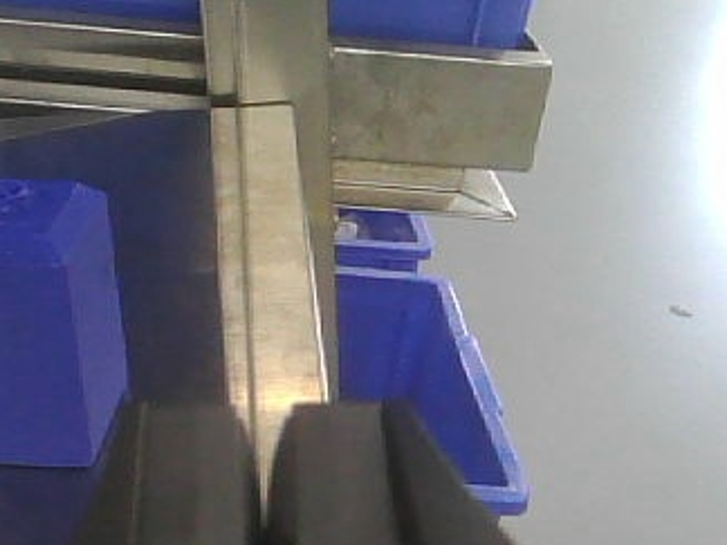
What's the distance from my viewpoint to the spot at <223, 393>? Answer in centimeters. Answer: It's 35 centimeters away.
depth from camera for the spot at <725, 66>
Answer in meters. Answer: The depth is 2.84 meters.
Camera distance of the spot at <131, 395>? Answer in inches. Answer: The camera is 14 inches from the spot at <131, 395>.
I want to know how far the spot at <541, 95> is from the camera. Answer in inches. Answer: Roughly 25 inches from the viewpoint.
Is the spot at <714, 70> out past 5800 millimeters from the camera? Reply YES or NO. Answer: NO
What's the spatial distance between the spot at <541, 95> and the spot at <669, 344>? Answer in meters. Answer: My estimate is 1.22 meters.
